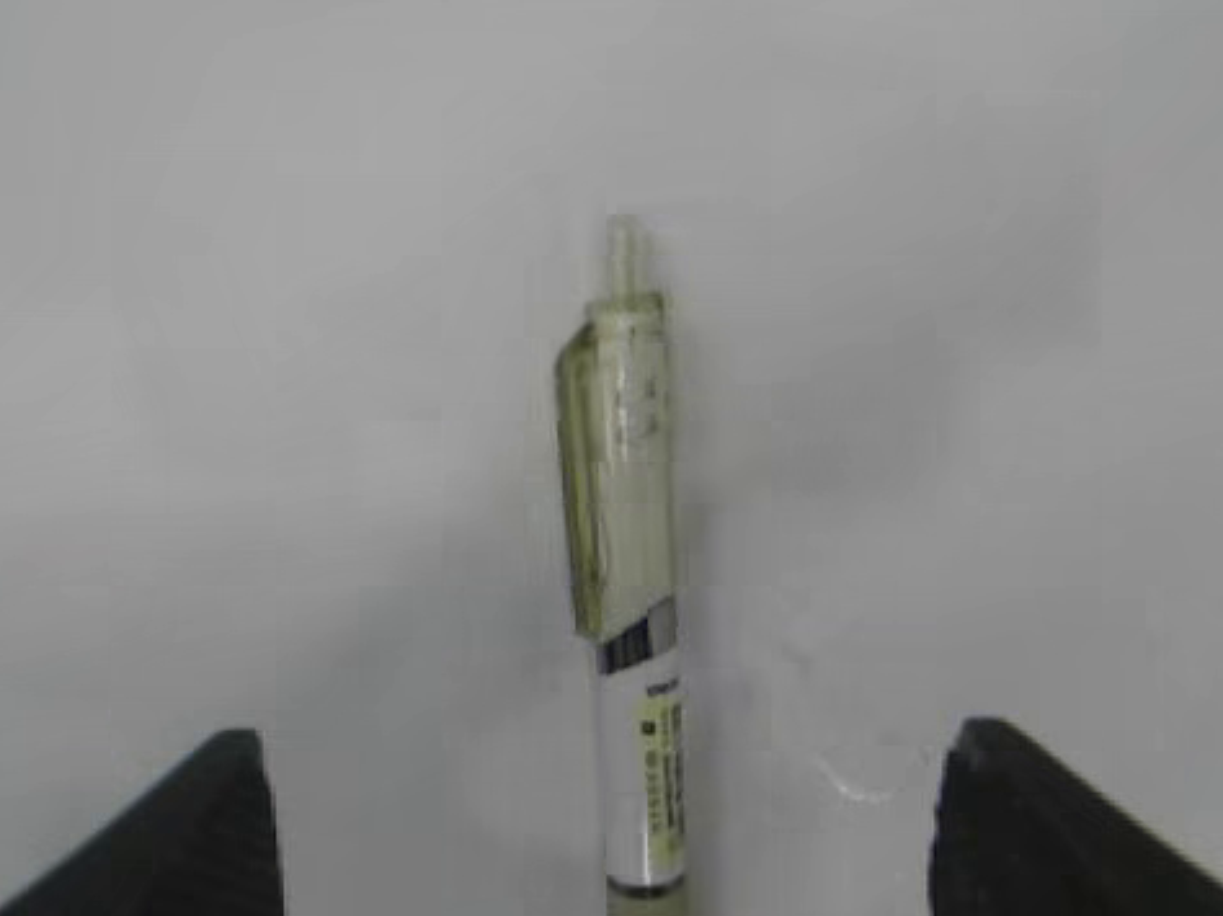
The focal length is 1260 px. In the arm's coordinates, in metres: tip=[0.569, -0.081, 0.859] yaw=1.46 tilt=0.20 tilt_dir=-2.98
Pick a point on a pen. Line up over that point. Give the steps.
Pen: at (615, 365)
Spot straight below the gripper: (612, 579)
Offset right in the image ≈ 0.000 m
Offset up in the image ≈ 0.030 m
Image right, in the arm's axes = (cos(yaw), sin(yaw)) = (cos(1.46), sin(1.46)) = (0.111, 0.994)
Image up, in the arm's axes = (-sin(yaw), cos(yaw)) = (-0.994, 0.111)
Move = offset right · image right + offset up · image up = 0.000 · (0.111, 0.994) + 0.030 · (-0.994, 0.111) = (-0.030, 0.003) m
Target = tip + move = (0.569, -0.081) + (-0.030, 0.003) = (0.539, -0.078) m
Length of the move = √((-0.030)² + 0.003²) = 0.030 m
Lined up before moving (within 0.02 m)? 0.030 ≥ 0.02, so no
